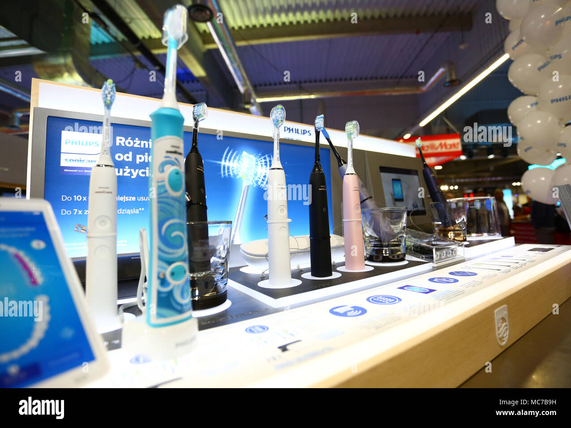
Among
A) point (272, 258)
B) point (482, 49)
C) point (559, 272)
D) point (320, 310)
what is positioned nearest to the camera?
point (320, 310)

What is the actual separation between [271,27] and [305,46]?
68 centimetres

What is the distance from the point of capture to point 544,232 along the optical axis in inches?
122

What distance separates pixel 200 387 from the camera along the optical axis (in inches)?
9.2

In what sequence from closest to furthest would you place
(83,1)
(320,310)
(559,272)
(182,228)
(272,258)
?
(182,228) → (320,310) → (272,258) → (559,272) → (83,1)

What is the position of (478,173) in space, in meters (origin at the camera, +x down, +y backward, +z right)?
(-1.62, -10.95, 7.77)

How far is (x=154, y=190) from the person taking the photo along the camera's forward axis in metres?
0.29

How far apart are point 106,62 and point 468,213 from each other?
5035 millimetres

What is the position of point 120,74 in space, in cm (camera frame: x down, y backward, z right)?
(-222, -440, -263)

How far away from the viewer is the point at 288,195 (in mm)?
916

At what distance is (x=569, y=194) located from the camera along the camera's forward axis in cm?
90

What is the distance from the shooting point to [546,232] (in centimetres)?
308

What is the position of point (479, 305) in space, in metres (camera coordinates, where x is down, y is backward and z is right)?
(0.13, -0.40, 0.28)

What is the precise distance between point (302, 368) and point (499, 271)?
0.58 m

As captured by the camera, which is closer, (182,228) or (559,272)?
(182,228)

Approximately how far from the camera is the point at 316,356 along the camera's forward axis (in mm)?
275

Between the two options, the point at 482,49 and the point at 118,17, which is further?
the point at 482,49

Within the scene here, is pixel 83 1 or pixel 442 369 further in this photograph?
pixel 83 1

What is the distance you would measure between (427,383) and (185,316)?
0.28 meters

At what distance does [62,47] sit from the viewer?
2536 mm

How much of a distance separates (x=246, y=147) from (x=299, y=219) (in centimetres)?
29

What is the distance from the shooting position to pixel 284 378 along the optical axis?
241 mm

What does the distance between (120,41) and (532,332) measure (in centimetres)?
426
